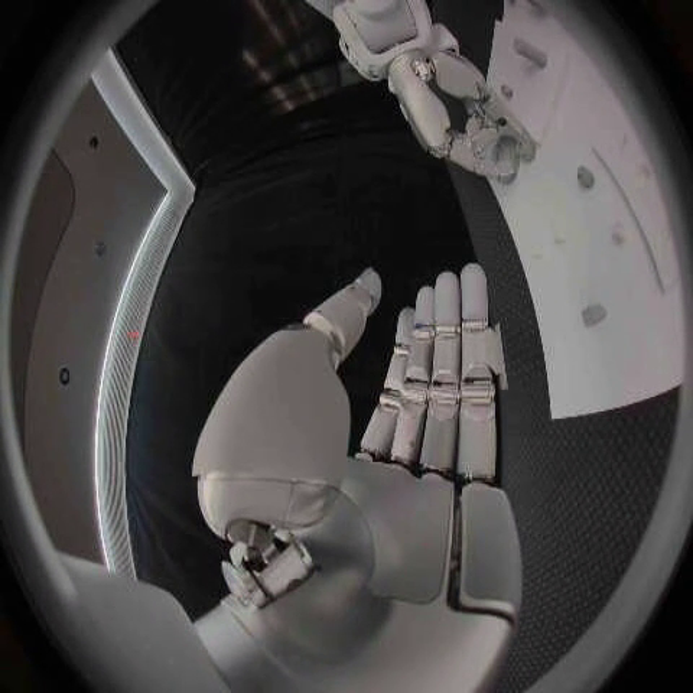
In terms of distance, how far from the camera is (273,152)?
3.361 feet
